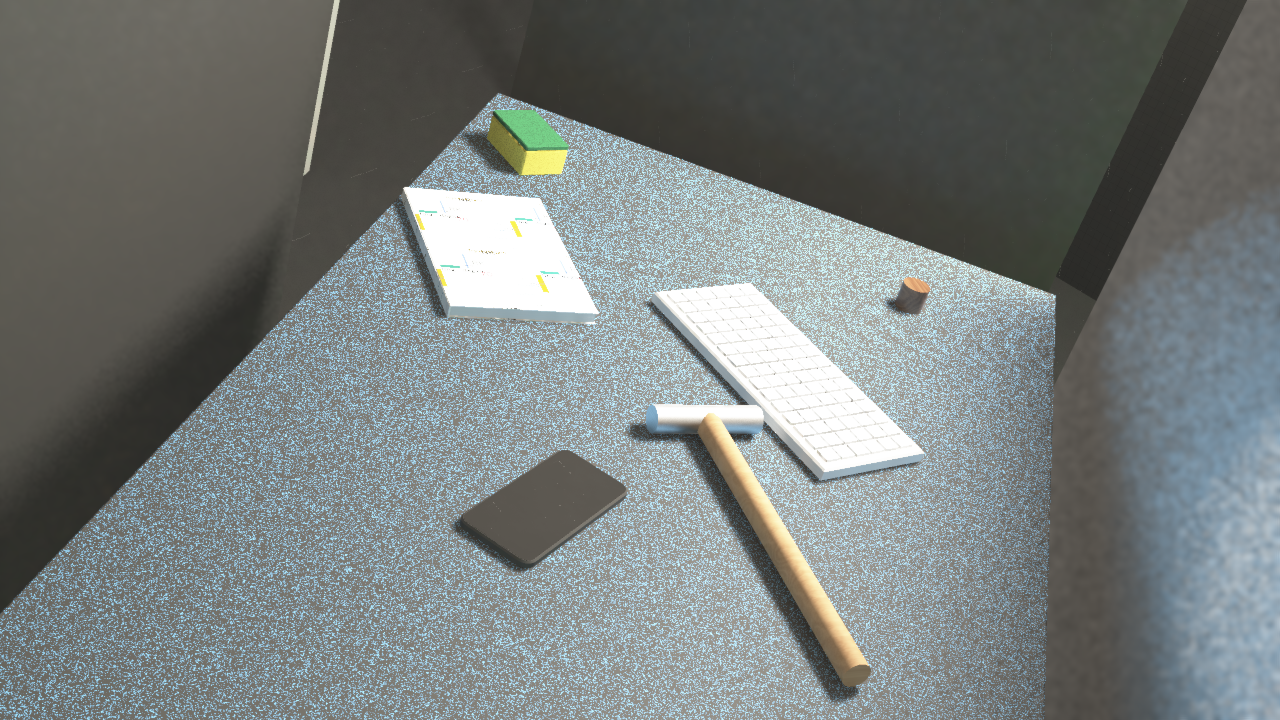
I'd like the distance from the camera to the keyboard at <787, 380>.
It's 1.57 metres away.

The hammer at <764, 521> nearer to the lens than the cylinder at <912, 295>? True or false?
true

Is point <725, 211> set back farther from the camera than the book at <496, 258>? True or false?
true

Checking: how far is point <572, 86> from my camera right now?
2.10 metres, roughly.

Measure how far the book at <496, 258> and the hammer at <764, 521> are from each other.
approx 0.44 metres

